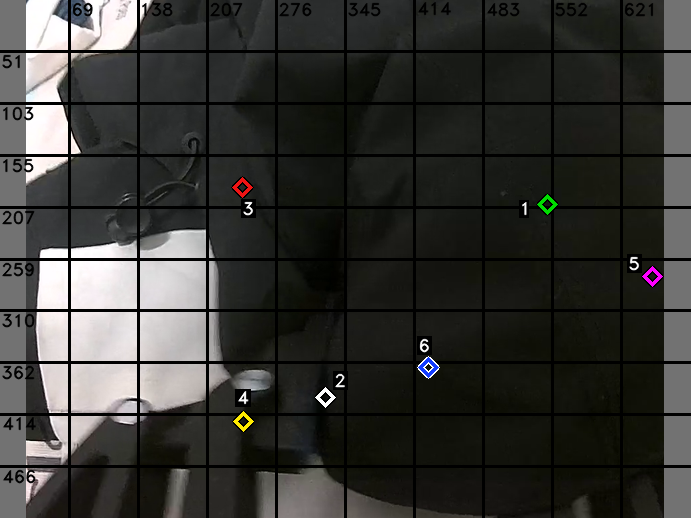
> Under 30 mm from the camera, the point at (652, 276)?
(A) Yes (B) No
B
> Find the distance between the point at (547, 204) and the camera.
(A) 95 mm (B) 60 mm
B
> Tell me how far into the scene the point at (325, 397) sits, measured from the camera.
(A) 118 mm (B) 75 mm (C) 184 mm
B
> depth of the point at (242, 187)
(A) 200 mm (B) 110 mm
B
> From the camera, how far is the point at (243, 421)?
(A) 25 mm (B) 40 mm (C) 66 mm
C
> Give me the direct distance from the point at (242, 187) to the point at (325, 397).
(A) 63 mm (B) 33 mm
A
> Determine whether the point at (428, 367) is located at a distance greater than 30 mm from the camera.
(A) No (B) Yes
B
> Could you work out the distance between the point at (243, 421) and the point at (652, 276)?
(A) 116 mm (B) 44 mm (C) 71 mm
C
